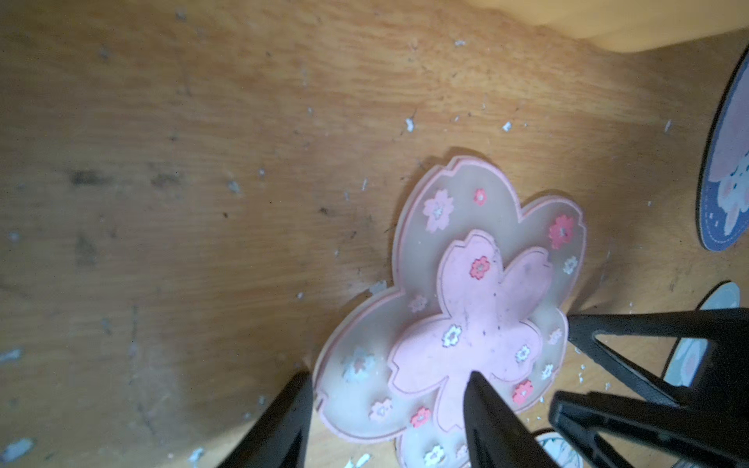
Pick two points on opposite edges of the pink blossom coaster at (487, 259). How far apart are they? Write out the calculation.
Physical size ~ 11.8 cm
Edges: (395, 439), (530, 203)
Apparent size = sqrt((530 - 395)**2 + (439 - 203)**2) = 272 px
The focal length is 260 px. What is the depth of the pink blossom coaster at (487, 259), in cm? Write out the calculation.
Distance from the camera = focal length * physical size / apparent size = 260 * 11.8 / 272 = 11.3 cm
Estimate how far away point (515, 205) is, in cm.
11.7
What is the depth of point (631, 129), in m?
0.144
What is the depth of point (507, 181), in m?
0.112
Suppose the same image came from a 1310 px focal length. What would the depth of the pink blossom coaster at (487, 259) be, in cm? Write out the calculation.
Distance from the camera = focal length * physical size / apparent size = 1310 * 11.8 / 272 = 56.8 cm
